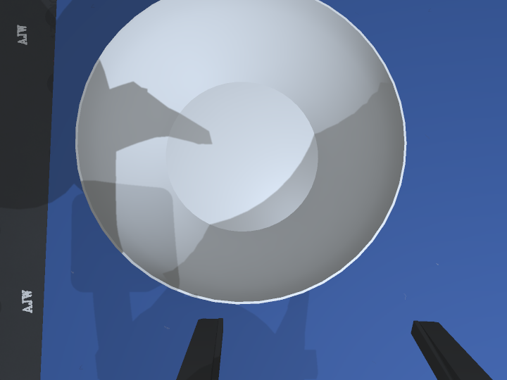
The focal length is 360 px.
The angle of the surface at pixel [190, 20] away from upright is 29°.
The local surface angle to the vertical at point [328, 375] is 90°.
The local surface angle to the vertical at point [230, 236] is 44°.
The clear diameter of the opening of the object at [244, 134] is 15.2 cm.
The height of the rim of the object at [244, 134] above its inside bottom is 4.7 cm.
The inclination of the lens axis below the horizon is 83°.
